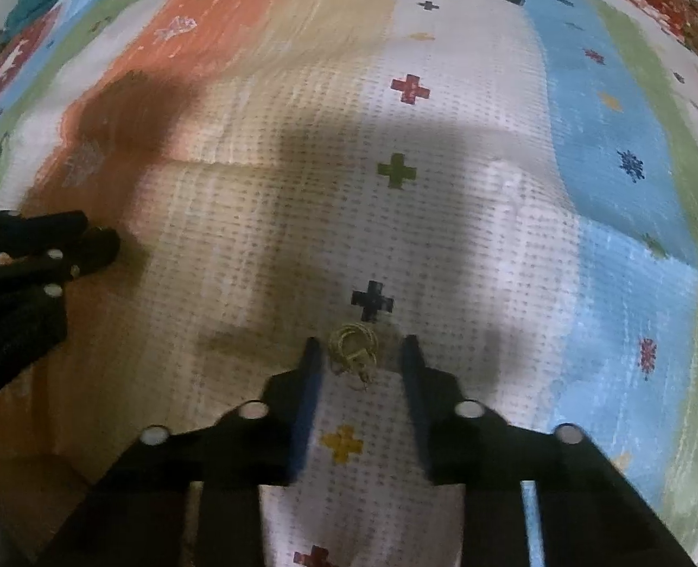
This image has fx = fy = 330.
The camera sees the cloth at column 477, row 218 at a depth of 126 mm.
Pixel column 106, row 423 and pixel column 399, row 69 differ in depth, and the closer of them is pixel column 106, row 423.
Of pixel column 169, row 64 and pixel column 245, row 268, the more remote from the camera is pixel column 169, row 64.
From the viewpoint of this photo, pixel column 429, row 325 is 121 mm away.
Along the camera's viewing axis, pixel column 393, row 276 is 126 mm out.
Pixel column 176, row 425 lies at roughly 114 mm from the camera.
